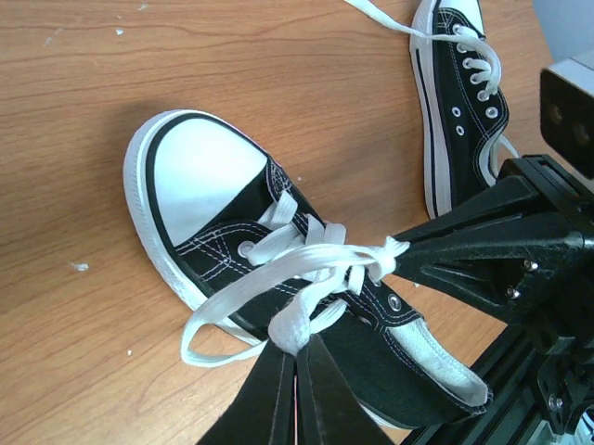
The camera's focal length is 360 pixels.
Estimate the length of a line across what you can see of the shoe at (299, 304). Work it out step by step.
Actual size ≈ 23.2 cm
Edges: (125, 187), (467, 417)
Size in pixels = √((467 − 125)² + (417 − 187)²) = 412 px
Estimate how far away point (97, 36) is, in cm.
20.3
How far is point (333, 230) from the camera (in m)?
0.196
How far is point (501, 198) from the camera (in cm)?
18.4
